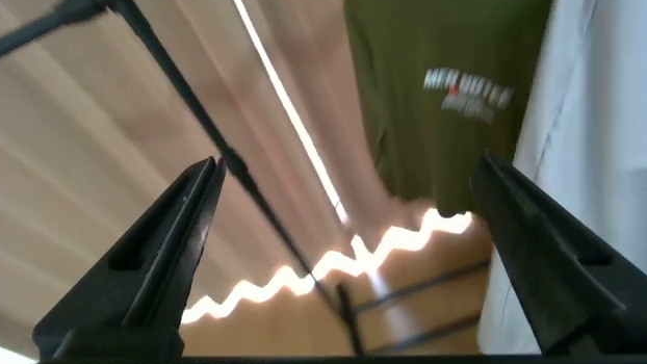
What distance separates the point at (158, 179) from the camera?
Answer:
93.6 centimeters
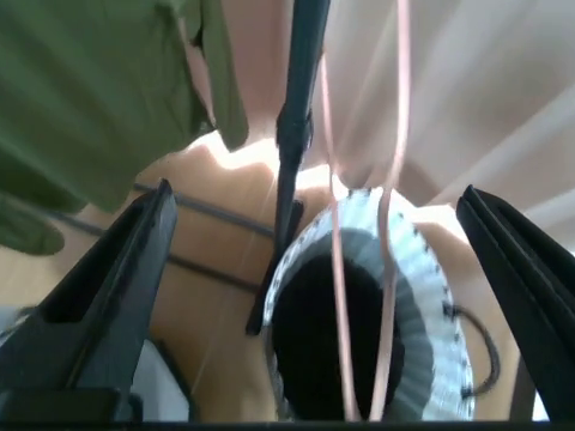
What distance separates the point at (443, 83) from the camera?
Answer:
73.0 centimeters
